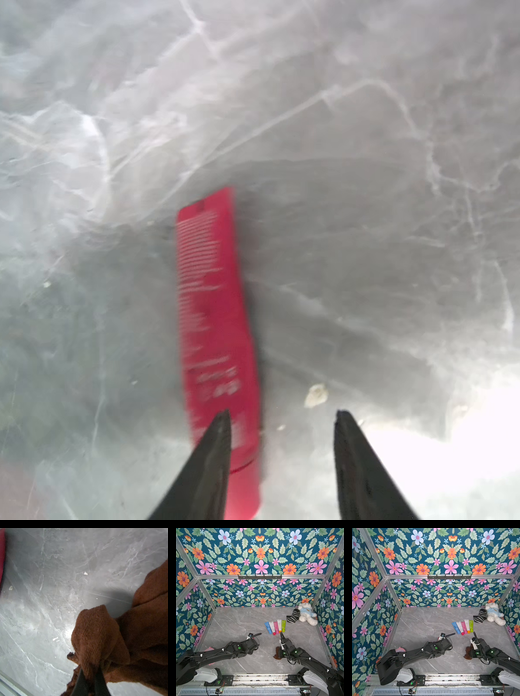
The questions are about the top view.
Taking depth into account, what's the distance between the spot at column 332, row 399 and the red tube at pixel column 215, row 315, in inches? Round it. I'd say 3 in.
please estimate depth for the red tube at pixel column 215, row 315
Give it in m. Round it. I'd estimate 0.14 m.
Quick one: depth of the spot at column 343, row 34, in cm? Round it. About 14 cm from the camera.
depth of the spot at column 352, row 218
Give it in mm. Around 135 mm.
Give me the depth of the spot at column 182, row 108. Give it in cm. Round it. It's 18 cm away.
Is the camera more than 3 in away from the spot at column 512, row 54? yes
